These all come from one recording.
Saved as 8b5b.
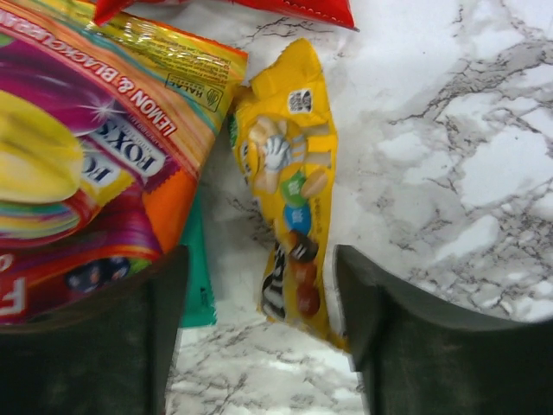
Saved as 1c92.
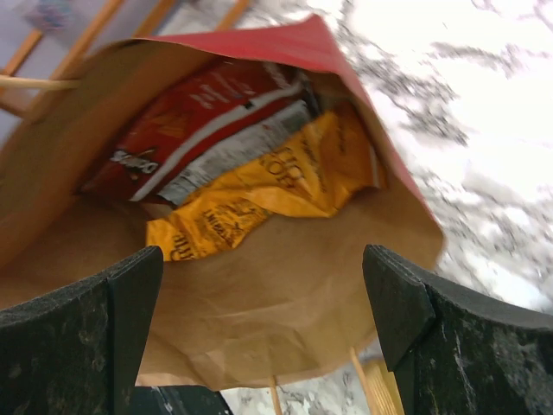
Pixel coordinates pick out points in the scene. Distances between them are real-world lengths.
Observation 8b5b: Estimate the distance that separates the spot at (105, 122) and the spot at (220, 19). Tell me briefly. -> 7.8 centimeters
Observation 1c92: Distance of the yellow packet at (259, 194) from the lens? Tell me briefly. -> Around 34.6 centimeters.
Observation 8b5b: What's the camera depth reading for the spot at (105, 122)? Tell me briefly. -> Close to 11.3 centimeters.
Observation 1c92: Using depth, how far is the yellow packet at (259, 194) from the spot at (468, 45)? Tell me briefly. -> 28.2 centimeters
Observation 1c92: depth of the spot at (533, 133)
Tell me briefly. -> I'd estimate 31.9 centimeters.
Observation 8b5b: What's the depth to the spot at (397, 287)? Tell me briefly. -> It's 9.4 centimeters away.
